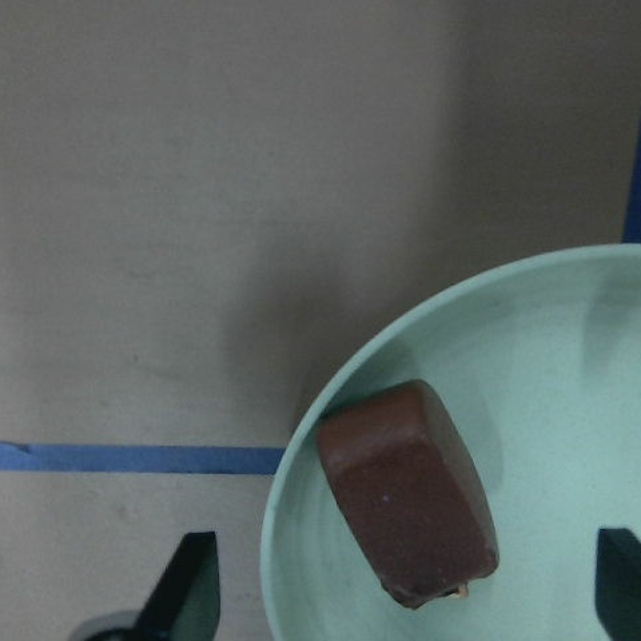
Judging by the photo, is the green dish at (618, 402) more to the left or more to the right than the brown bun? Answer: right
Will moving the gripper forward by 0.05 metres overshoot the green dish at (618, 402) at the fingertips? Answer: yes
